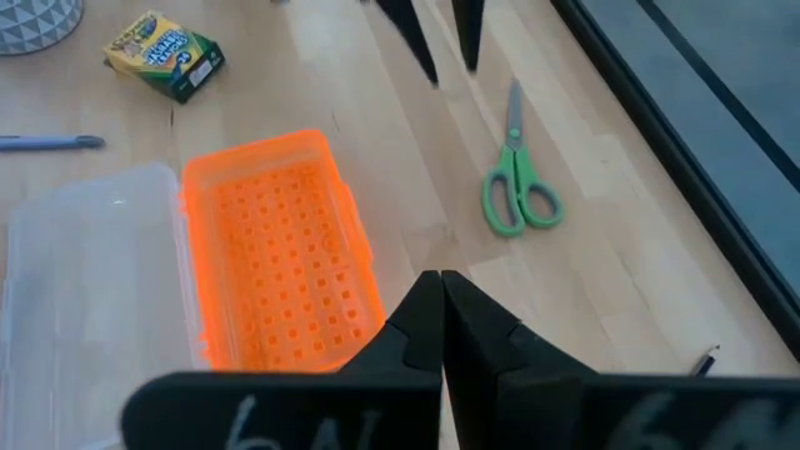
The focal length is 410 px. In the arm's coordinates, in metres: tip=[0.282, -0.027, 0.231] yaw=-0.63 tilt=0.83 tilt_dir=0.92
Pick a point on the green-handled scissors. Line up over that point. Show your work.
Green-handled scissors: pixel (515, 174)
Going straight down, the gripper lands at: (408, 386)
Error right in the image ≈ 0.111 m
Error up in the image ≈ 0.202 m
Image right, in the arm's axes = (cos(yaw), sin(yaw)) = (cos(-0.63), sin(-0.63)) = (0.808, -0.589)
Image up, in the arm's axes = (-sin(yaw), cos(yaw)) = (0.589, 0.808)
Move = error right × image right + error up × image up = 0.111 × (0.808, -0.589) + 0.202 × (0.589, 0.808) = (0.209, 0.098) m
Goal = tip + move = (0.282, -0.027) + (0.209, 0.098) = (0.491, 0.071) m
Length of the move = √(0.209² + 0.098²) = 0.231 m
Lined up before moving (within 0.02 m)? 0.231 ≥ 0.02, so no
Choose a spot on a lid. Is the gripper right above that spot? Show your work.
Lid: pixel (95, 336)
Going straight down, the gripper lands at: (408, 386)
Error right in the image ≈ -0.257 m
Error up in the image ≈ 0.035 m
Image right, in the arm's axes = (cos(yaw), sin(yaw)) = (cos(-0.63), sin(-0.63)) = (0.808, -0.589)
Image up, in the arm's axes = (-sin(yaw), cos(yaw)) = (0.589, 0.808)
Move = error right × image right + error up × image up = -0.257 × (0.808, -0.589) + 0.035 × (0.589, 0.808) = (-0.187, 0.180) m
Goal = tip + move = (0.282, -0.027) + (-0.187, 0.180) = (0.095, 0.153) m
Length of the move = √((-0.187)² + 0.180²) = 0.260 m
Lined up (within 0.02 m)? 0.260 ≥ 0.02, so no
